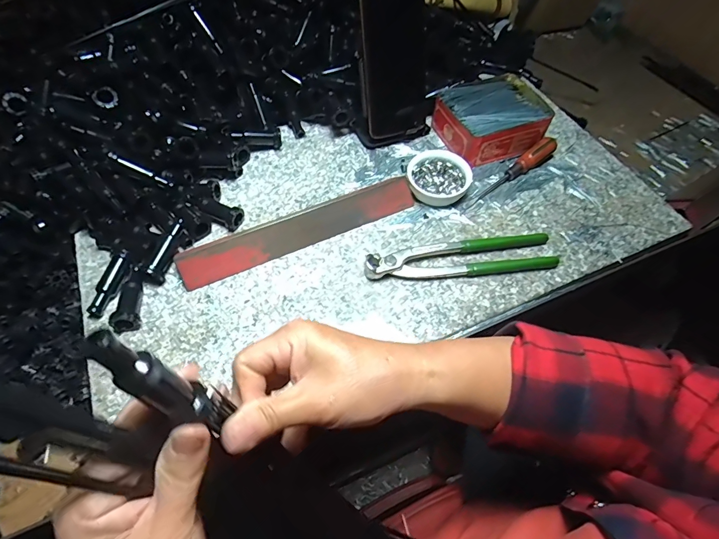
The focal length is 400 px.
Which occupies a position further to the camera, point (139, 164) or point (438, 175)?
point (438, 175)

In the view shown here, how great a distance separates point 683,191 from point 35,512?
0.782 meters

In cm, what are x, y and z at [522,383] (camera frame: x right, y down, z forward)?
(10.5, 7.4, 26.1)

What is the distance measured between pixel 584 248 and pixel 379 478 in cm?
81.9

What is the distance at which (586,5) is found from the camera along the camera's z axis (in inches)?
28.68

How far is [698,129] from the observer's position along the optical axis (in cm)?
60.0

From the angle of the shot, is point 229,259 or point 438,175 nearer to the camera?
point 229,259

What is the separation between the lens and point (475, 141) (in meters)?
0.476

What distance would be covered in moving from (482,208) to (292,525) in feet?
1.376

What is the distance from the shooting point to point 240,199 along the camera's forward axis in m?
0.472

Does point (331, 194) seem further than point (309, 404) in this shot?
Yes

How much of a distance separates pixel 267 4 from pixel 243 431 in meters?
0.532

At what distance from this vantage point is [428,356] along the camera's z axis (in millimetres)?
255

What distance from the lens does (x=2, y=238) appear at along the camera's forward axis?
398 mm

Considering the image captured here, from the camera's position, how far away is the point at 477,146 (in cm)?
48.3

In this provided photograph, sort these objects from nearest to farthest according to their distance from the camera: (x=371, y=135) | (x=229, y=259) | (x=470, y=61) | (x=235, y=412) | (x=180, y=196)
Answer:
(x=235, y=412) → (x=229, y=259) → (x=180, y=196) → (x=371, y=135) → (x=470, y=61)

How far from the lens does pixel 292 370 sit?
23.8cm

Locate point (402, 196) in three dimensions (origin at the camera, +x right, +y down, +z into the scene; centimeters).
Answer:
(5.0, -8.5, 47.0)

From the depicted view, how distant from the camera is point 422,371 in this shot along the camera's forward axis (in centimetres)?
24.7

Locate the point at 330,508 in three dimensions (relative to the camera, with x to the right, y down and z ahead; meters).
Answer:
(-0.034, 0.278, 0.469)

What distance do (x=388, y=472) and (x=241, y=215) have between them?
0.838 meters

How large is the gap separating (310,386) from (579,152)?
0.491 m

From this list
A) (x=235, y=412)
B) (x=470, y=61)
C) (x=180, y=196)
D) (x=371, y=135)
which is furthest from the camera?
(x=470, y=61)
